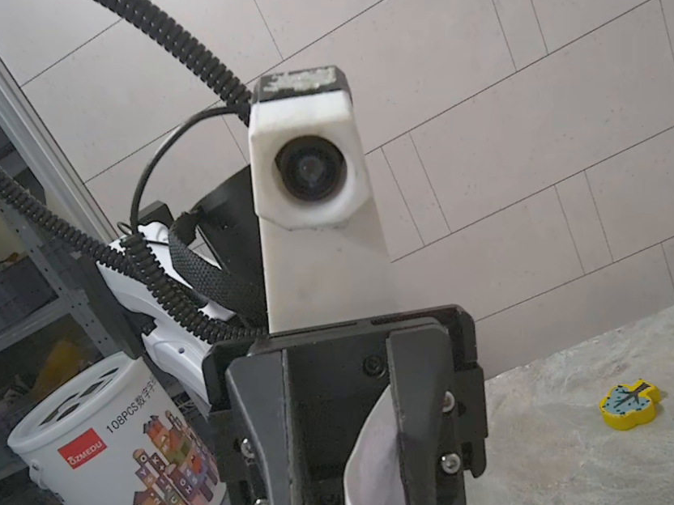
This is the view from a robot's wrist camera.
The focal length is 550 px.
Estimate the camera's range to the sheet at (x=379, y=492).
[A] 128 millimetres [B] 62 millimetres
[A] 128 millimetres
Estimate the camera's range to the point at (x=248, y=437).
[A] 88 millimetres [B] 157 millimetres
[B] 157 millimetres
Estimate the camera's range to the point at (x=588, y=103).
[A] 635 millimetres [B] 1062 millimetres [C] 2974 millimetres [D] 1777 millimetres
[A] 635 millimetres
